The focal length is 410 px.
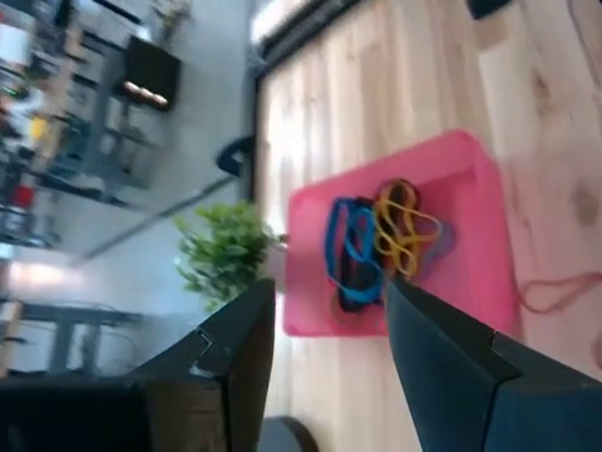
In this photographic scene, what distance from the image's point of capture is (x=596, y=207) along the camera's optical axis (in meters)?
0.331

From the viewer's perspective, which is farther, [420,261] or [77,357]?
[77,357]

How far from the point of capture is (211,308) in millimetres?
545

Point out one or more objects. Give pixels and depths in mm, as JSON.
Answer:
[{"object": "bin", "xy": [400, 239], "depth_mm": 448}, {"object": "table", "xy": [549, 113], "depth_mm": 376}]

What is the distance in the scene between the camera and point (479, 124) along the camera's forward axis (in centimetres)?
42.8

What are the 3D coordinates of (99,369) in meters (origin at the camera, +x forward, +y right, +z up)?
(3.026, -1.514, -1.080)

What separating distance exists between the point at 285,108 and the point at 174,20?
4025 mm

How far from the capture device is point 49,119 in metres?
3.307

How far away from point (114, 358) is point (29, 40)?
266.7 centimetres

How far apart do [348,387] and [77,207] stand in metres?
5.435

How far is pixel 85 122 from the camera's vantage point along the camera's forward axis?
3.530m

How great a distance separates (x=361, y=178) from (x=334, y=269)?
0.119m

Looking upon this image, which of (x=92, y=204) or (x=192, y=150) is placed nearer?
(x=192, y=150)

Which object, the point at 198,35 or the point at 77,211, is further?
the point at 77,211

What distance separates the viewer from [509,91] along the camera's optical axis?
0.411m

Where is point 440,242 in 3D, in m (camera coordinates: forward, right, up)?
(0.428, 0.148, -0.018)

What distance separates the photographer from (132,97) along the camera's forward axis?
351.1cm

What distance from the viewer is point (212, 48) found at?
3296mm
